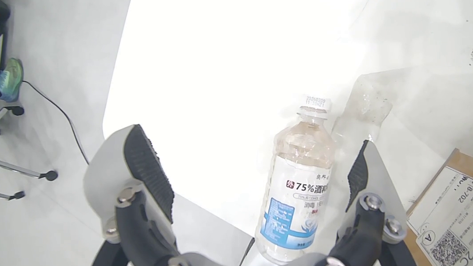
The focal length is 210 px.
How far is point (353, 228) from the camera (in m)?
0.080
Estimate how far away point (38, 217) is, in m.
1.377
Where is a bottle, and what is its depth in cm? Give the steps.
Location: (303, 158)
Edge pixels: (269, 174), (327, 187)
Size in pixels = √((327 - 269)² + (187 - 174)²) = 59 px
True size ≈ 5.8 cm
Depth = focal length × true size / size in pixels = 210 × 5.8 / 59 = 20.6 cm
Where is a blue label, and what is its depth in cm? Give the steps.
Location: (275, 225)
Edge pixels: (264, 217), (313, 238)
Size in pixels = √((313 - 264)² + (238 - 217)²) = 53 px
True size ≈ 5.6 cm
Depth = focal length × true size / size in pixels = 210 × 5.6 / 53 = 22.2 cm
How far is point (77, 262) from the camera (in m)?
1.364
